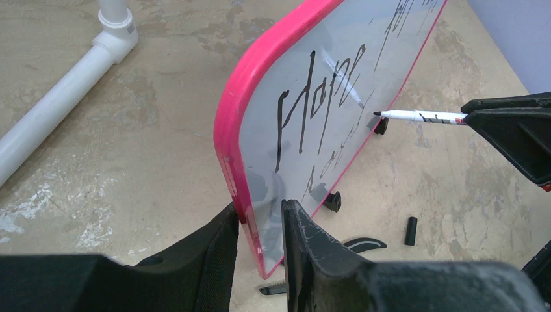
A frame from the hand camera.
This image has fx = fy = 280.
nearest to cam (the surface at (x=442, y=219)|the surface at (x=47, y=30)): The surface at (x=47, y=30).
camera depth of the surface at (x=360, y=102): 8 inches.
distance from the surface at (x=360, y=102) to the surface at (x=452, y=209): 13 inches.
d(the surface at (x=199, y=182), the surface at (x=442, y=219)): 14 inches.
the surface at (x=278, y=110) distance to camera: 4 inches.
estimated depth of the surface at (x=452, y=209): 17 inches.
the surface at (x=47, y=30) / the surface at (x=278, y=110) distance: 15 inches.
